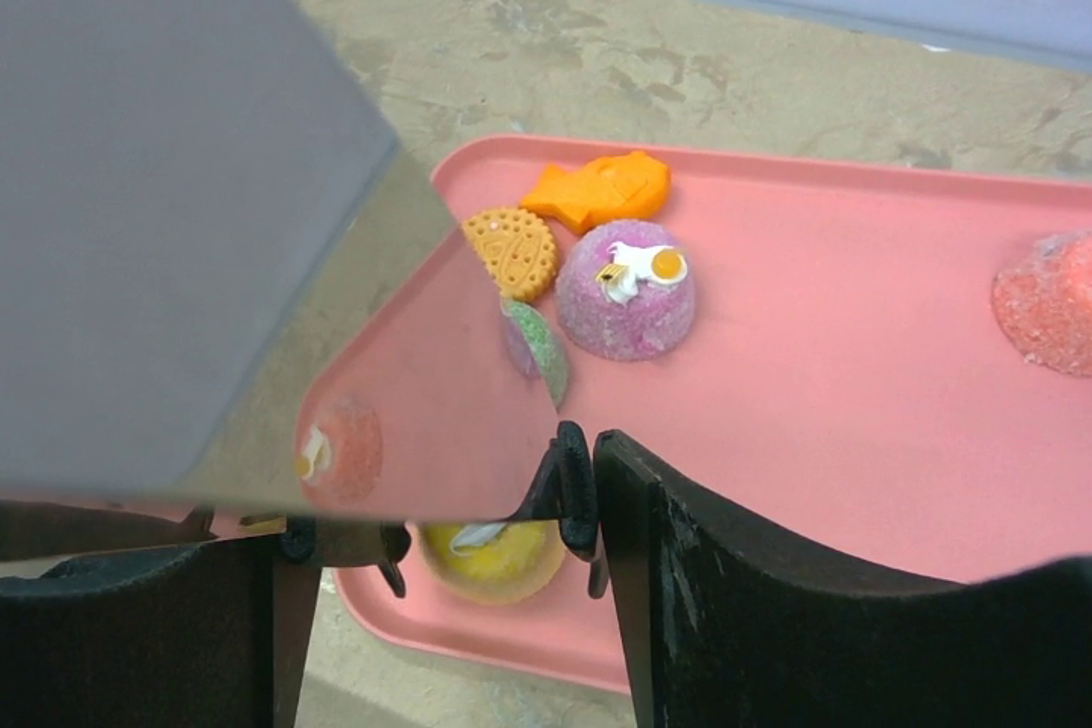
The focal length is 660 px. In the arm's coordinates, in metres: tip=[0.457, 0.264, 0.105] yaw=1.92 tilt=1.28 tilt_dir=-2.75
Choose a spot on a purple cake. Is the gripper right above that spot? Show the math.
Purple cake: at (627, 291)
Going straight down, the gripper lands at: (498, 519)
Error right in the image ≈ 0.049 m
Error up in the image ≈ 0.074 m
Image right, in the arm's axes = (cos(yaw), sin(yaw)) = (cos(1.92), sin(1.92)) = (-0.342, 0.940)
Image up, in the arm's axes = (-sin(yaw), cos(yaw)) = (-0.940, -0.342)
Move = error right * image right + error up * image up = 0.049 * (-0.342, 0.940) + 0.074 * (-0.940, -0.342) = (-0.086, 0.021) m
Goal = tip + move = (0.457, 0.264) + (-0.086, 0.021) = (0.371, 0.285) m
Length of the move = sqrt((-0.086)^2 + 0.021^2) = 0.089 m
Lined up (within 0.02 m)? 0.089 >= 0.02, so no
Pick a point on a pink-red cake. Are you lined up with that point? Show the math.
Pink-red cake: at (1047, 291)
Going straight down, the gripper lands at: (498, 519)
Error right in the image ≈ 0.202 m
Error up in the image ≈ 0.074 m
Image right, in the arm's axes = (cos(yaw), sin(yaw)) = (cos(1.92), sin(1.92)) = (-0.342, 0.940)
Image up, in the arm's axes = (-sin(yaw), cos(yaw)) = (-0.940, -0.342)
Move = error right * image right + error up * image up = 0.202 * (-0.342, 0.940) + 0.074 * (-0.940, -0.342) = (-0.139, 0.165) m
Goal = tip + move = (0.457, 0.264) + (-0.139, 0.165) = (0.318, 0.429) m
Length of the move = sqrt((-0.139)^2 + 0.165^2) = 0.216 m
Lined up (within 0.02 m)? 0.216 >= 0.02, so no
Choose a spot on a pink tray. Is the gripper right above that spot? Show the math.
Pink tray: at (863, 416)
Going straight down, the gripper lands at: (498, 519)
Error right in the image ≈ 0.137 m
Error up in the image ≈ 0.035 m
Image right, in the arm's axes = (cos(yaw), sin(yaw)) = (cos(1.92), sin(1.92)) = (-0.342, 0.940)
Image up, in the arm's axes = (-sin(yaw), cos(yaw)) = (-0.940, -0.342)
Move = error right * image right + error up * image up = 0.137 * (-0.342, 0.940) + 0.035 * (-0.940, -0.342) = (-0.080, 0.117) m
Goal = tip + move = (0.457, 0.264) + (-0.080, 0.117) = (0.377, 0.381) m
Length of the move = sqrt((-0.080)^2 + 0.117^2) = 0.142 m
Lined up (within 0.02 m)? 0.142 >= 0.02, so no
